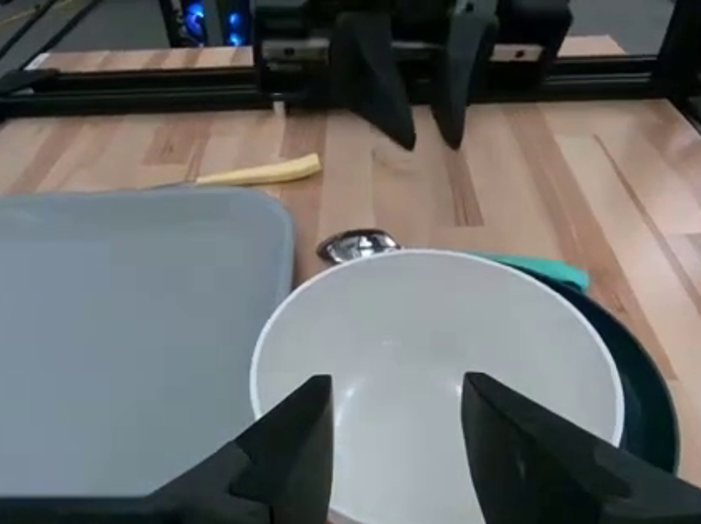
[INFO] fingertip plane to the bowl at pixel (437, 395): 0.157 m
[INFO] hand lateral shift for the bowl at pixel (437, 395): right 0.034 m
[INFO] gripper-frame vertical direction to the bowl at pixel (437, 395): down
